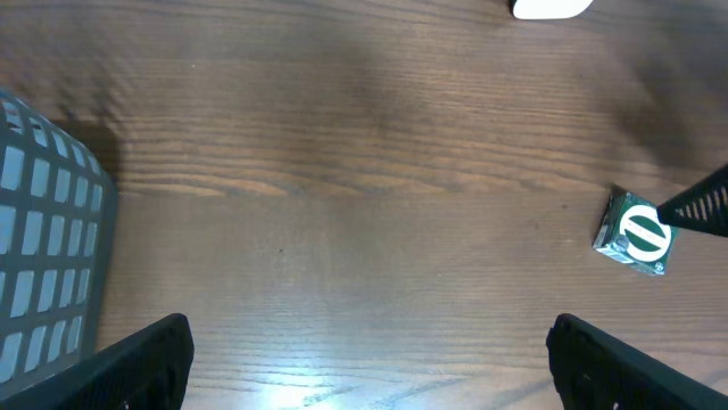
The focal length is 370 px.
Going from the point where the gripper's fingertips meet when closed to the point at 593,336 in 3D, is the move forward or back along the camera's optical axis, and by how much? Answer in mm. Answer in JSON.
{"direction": "back", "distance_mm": 17}

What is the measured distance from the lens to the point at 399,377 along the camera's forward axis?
350 millimetres

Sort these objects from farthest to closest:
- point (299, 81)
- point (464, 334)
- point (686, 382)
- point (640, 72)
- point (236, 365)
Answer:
point (640, 72), point (299, 81), point (464, 334), point (236, 365), point (686, 382)

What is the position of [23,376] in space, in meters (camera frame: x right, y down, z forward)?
(-0.212, 0.105, 0.226)

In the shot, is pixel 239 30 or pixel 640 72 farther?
pixel 640 72

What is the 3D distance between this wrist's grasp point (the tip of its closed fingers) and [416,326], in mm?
281

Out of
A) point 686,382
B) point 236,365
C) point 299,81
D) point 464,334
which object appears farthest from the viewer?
point 299,81

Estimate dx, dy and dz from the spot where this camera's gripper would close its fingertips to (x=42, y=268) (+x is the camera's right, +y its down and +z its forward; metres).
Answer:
(-0.209, 0.006, 0.141)

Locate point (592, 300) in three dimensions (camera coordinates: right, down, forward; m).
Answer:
(0.231, 0.096, 0.378)

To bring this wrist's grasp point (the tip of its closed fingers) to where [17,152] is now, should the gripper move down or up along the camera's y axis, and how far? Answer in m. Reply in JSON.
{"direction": "up", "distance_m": 0.065}

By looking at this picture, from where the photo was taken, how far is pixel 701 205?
0.280 metres

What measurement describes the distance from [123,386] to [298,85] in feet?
1.176

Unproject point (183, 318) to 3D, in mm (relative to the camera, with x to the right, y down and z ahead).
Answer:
(-47, 28, 94)

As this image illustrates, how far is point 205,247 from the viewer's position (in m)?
0.354

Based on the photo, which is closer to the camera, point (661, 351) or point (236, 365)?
point (236, 365)

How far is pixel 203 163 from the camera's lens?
14.46 inches

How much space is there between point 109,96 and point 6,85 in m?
0.097

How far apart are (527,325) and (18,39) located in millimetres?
589

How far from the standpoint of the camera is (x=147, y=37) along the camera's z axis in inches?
15.12

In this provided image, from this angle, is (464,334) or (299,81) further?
(299,81)

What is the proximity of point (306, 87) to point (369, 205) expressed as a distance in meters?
0.142

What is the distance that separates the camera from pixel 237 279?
35.2 cm

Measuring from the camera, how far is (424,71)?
40.4cm

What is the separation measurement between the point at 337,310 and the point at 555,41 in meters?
0.388

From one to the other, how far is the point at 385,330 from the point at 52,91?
0.407 m

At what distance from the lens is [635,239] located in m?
0.365

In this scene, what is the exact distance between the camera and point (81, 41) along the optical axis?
0.377 metres
